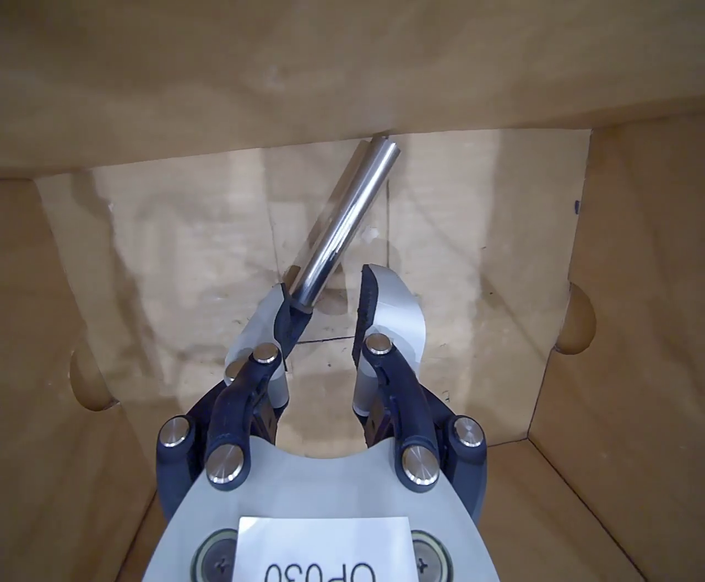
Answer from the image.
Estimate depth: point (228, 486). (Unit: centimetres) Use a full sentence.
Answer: Point (228, 486) appears at a camera distance of 5 centimeters.
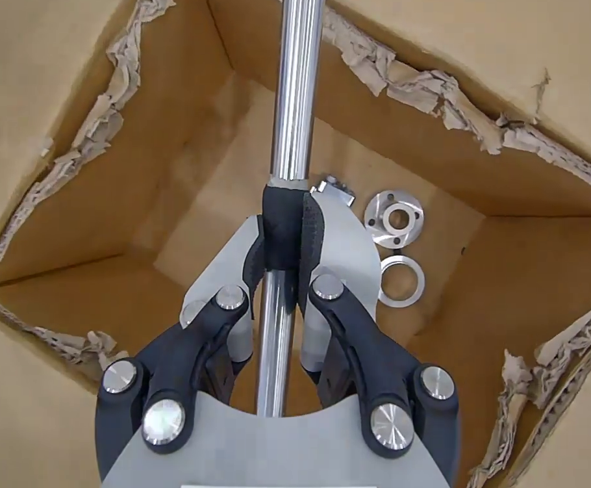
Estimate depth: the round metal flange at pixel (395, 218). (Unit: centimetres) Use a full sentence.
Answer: The round metal flange at pixel (395, 218) appears at a camera distance of 30 centimeters.
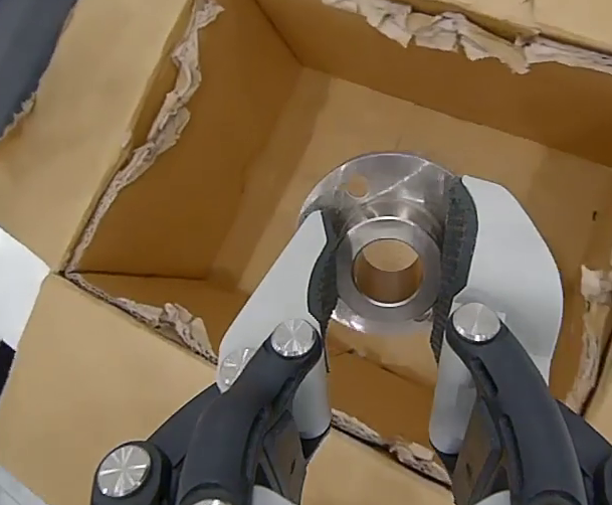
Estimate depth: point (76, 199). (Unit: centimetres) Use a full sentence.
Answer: Point (76, 199) appears at a camera distance of 32 centimeters.
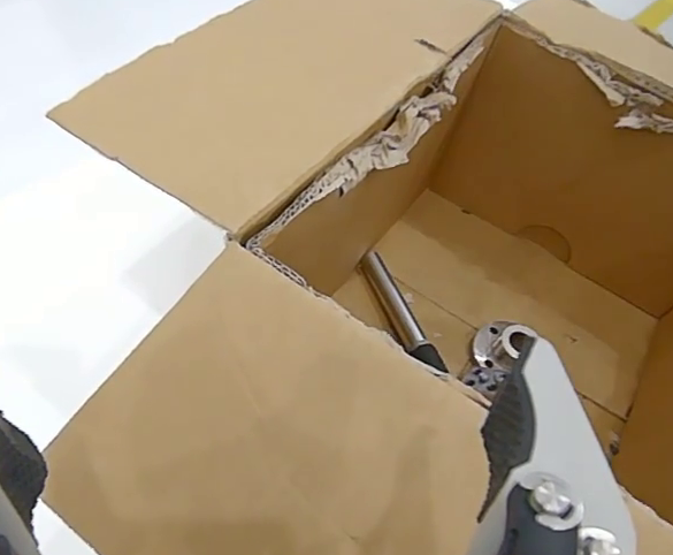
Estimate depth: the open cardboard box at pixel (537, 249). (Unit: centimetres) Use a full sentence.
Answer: The open cardboard box at pixel (537, 249) appears at a camera distance of 51 centimeters.
